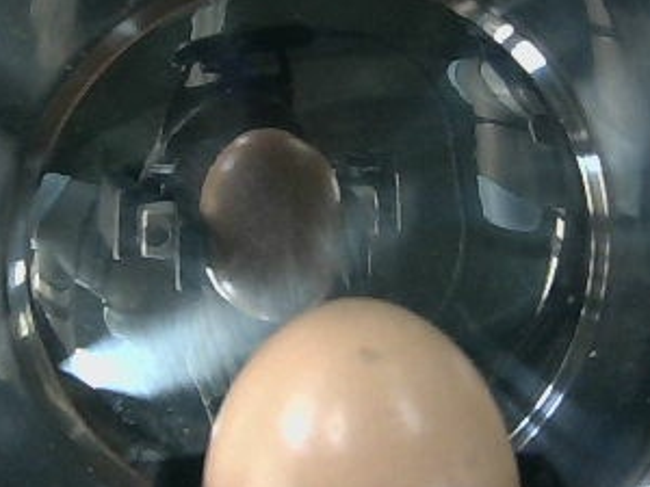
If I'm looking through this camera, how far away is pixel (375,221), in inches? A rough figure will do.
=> about 9in
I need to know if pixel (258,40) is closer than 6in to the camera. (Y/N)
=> N
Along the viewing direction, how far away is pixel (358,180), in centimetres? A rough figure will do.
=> about 22cm
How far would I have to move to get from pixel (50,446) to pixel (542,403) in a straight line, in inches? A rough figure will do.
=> about 4in
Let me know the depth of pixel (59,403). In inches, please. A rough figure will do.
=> about 9in
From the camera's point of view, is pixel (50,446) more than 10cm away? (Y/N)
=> Y
